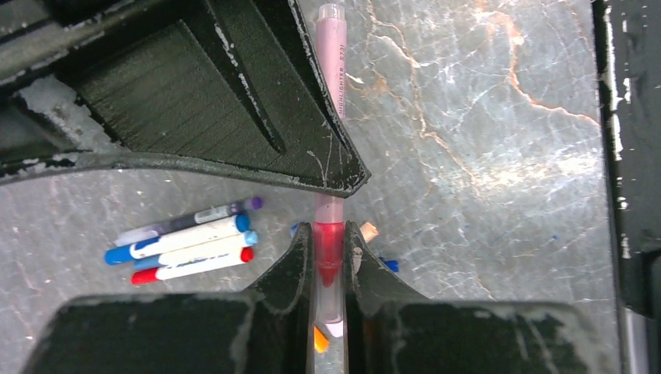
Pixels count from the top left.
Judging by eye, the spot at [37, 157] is 0.061 m from the camera.
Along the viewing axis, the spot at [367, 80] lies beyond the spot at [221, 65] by 0.152 m.
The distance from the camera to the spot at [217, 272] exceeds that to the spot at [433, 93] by 0.063 m.
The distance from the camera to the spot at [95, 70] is 0.071 m.
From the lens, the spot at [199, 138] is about 0.087 m away.
